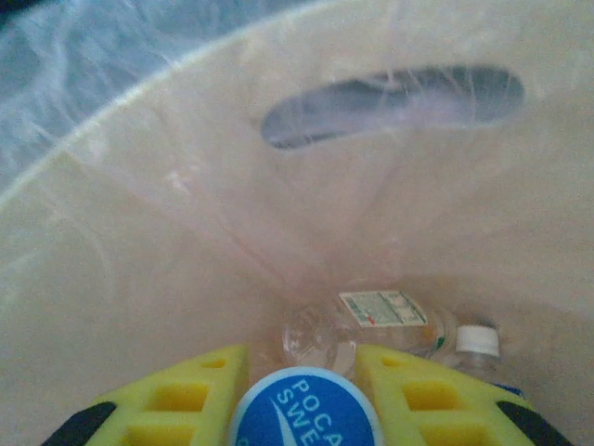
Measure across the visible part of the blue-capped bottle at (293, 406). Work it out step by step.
True size ≈ 2.5 cm
Endpoints: (238, 406), (371, 406)
Size in the image = 371 − 238 = 133 px
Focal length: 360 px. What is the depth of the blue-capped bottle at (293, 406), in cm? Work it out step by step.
Distance from the camera = focal length × true size / size in the image = 360 × 2.5 / 133 = 6.8 cm
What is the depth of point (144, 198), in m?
0.118
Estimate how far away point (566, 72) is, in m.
0.101
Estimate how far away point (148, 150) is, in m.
0.110
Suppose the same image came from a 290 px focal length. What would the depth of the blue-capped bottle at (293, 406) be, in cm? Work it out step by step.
Distance from the camera = focal length × true size / size in the image = 290 × 2.5 / 133 = 5.5 cm
